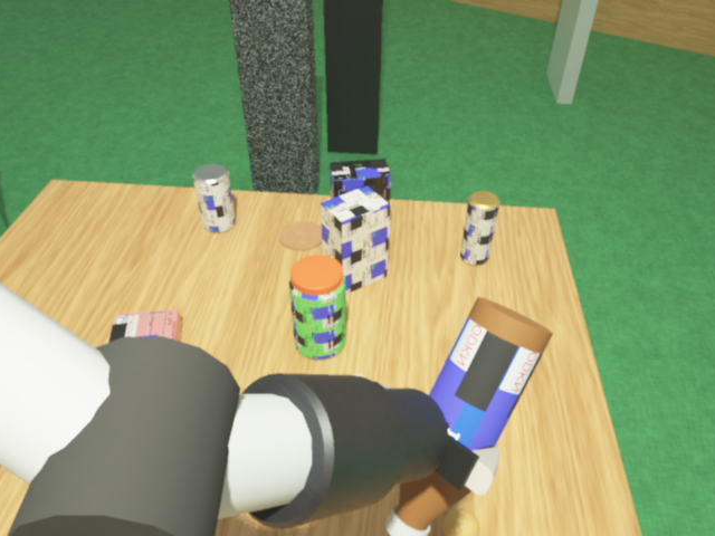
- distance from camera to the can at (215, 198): 111.9 cm
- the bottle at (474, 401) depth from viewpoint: 39.6 cm
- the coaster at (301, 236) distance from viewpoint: 116.3 cm
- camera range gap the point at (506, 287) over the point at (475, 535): 36.6 cm
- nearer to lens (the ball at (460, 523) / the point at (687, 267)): the ball at (460, 523)
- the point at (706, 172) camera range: 254.3 cm
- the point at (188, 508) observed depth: 19.0 cm
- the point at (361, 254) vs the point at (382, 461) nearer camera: the point at (382, 461)
